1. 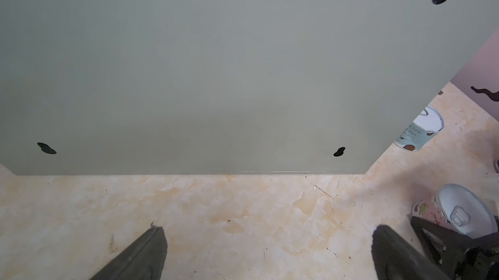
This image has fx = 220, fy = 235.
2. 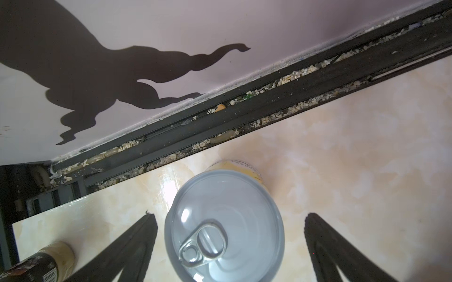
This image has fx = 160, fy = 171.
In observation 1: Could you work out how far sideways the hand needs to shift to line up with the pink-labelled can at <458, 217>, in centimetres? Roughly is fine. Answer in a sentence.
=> The side-to-side move that centers the gripper on the pink-labelled can at <458, 217> is 26 centimetres to the right.
